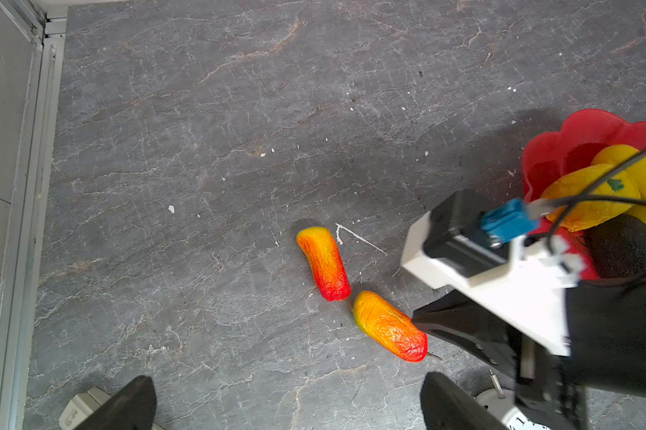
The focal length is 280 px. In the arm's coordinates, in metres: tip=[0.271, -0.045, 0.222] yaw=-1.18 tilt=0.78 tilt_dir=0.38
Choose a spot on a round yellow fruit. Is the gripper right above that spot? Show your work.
Round yellow fruit: pixel (591, 213)
Where the gripper would land: (285, 355)
Gap right in the picture ≈ 0.335 m
Gap up in the picture ≈ 0.132 m
Picture right, in the arm's axes = (cos(yaw), sin(yaw)) = (cos(-1.18), sin(-1.18)) = (0.381, -0.925)
Picture up, in the arm's axes = (-sin(yaw), cos(yaw)) = (0.925, 0.381)
Move = gap right × picture right + gap up × picture up = 0.335 × (0.381, -0.925) + 0.132 × (0.925, 0.381) = (0.250, -0.260) m
Target = tip + move = (0.271, -0.045) + (0.250, -0.260) = (0.521, -0.305) m
Distance to move = √(0.250² + (-0.260)²) = 0.361 m
Lined up (within 0.02 m)? 0.361 ≥ 0.02, so no
